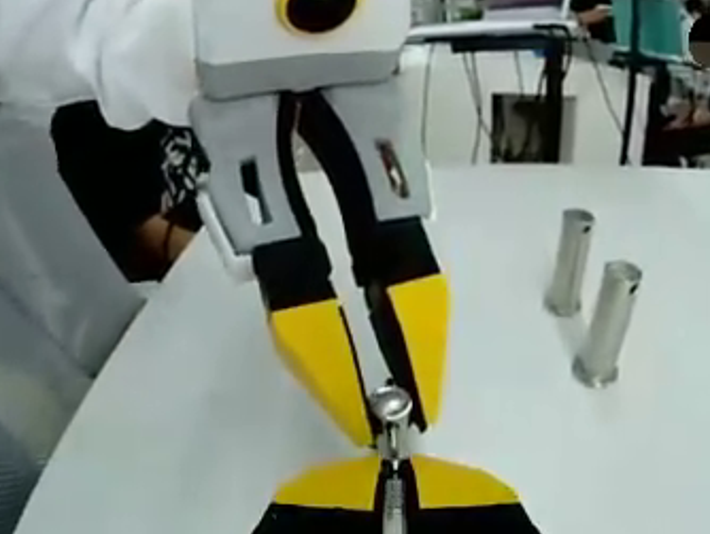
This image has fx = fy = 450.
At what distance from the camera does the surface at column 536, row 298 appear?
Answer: The camera is separated from the surface at column 536, row 298 by 278 mm.
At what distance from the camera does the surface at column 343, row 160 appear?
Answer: The camera is separated from the surface at column 343, row 160 by 164 mm.
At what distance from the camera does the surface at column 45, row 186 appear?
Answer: The camera is separated from the surface at column 45, row 186 by 260 mm.
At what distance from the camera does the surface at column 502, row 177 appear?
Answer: The camera is separated from the surface at column 502, row 177 by 481 mm.
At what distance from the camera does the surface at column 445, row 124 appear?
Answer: The camera is separated from the surface at column 445, row 124 by 1584 mm.
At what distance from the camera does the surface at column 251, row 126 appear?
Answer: The camera is separated from the surface at column 251, row 126 by 152 mm.
